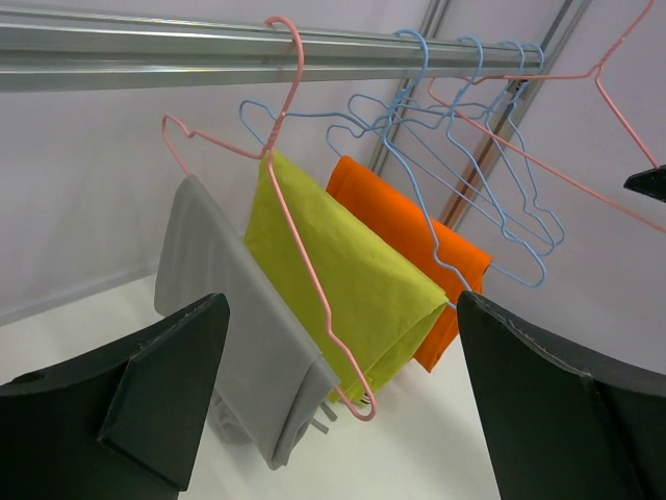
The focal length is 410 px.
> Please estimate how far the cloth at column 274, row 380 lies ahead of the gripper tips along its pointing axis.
0.071 m
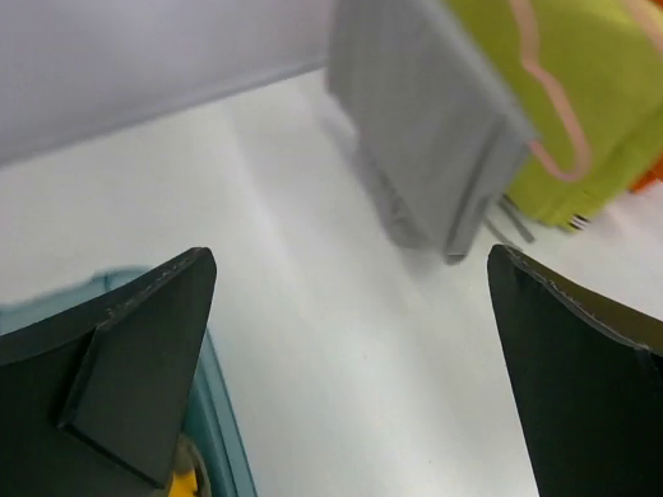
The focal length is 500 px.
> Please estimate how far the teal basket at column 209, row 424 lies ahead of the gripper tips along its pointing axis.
0.034 m
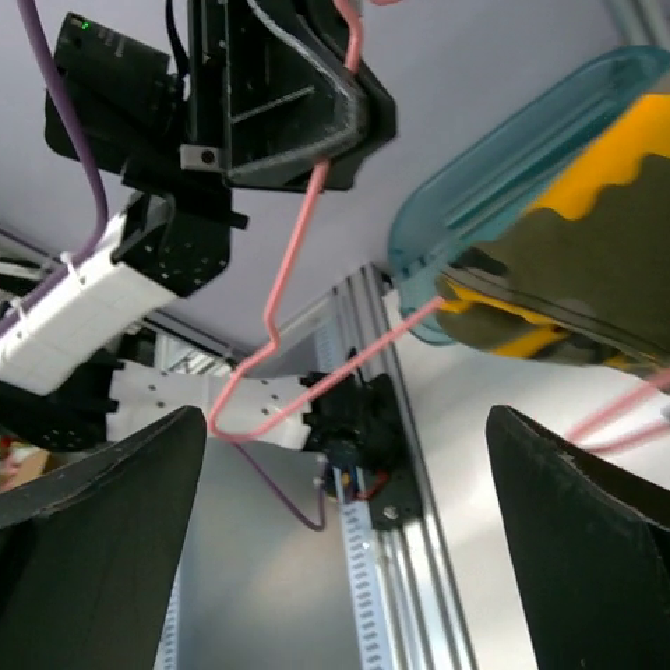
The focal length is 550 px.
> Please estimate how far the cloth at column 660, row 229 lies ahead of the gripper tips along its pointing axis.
0.116 m
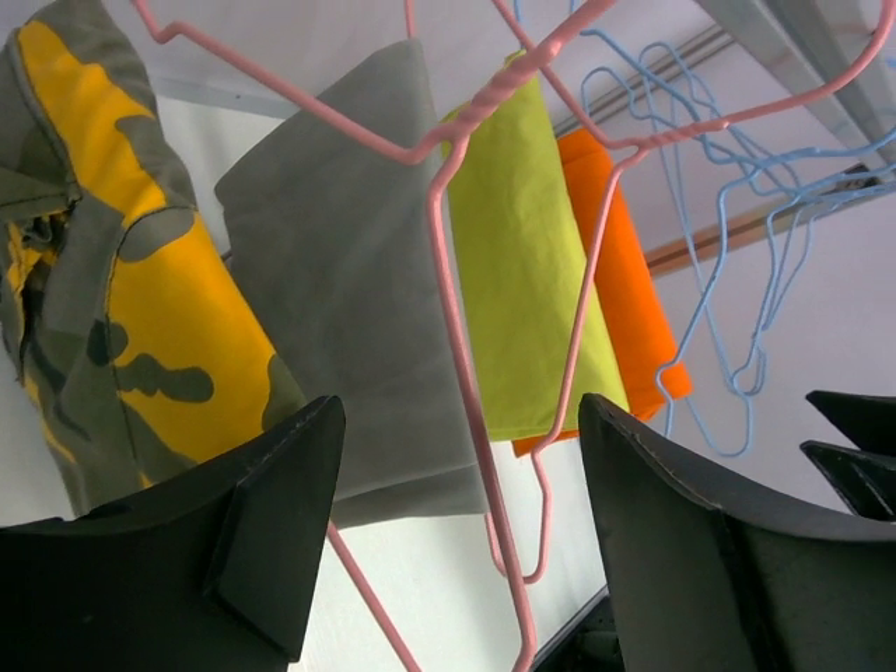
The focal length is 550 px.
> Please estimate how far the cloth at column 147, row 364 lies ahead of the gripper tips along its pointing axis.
0.058 m
